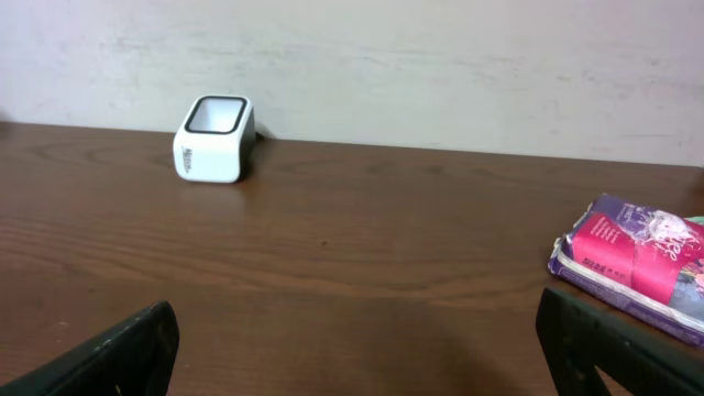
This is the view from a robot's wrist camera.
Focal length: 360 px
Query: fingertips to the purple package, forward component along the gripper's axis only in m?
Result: 0.189 meters
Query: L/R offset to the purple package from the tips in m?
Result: right: 0.243 meters
